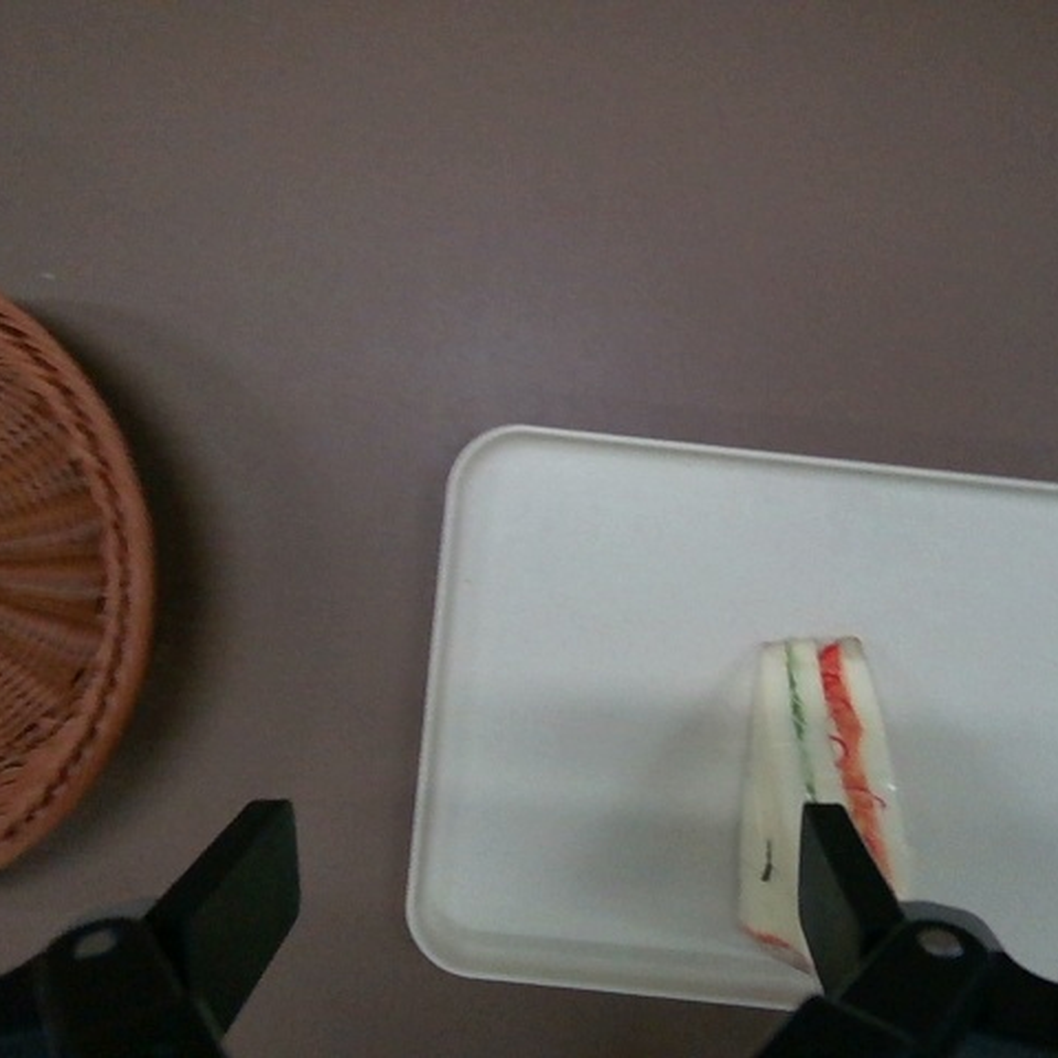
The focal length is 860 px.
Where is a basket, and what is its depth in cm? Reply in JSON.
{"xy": [27, 516], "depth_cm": 39.9}
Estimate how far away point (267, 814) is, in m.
0.139
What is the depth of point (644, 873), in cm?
41.6
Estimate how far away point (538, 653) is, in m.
0.414
